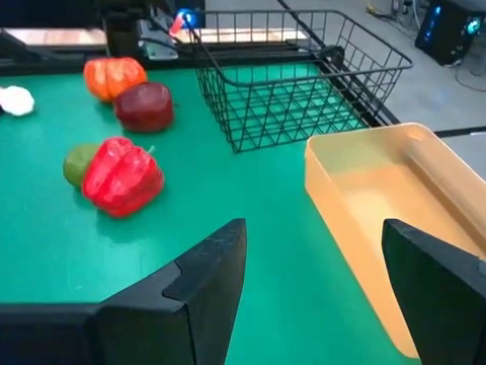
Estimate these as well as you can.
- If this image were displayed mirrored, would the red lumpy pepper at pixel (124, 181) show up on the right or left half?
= right
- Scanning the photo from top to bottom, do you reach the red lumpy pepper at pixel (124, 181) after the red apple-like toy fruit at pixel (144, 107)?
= yes
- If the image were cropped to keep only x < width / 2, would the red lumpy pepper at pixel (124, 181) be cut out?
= no
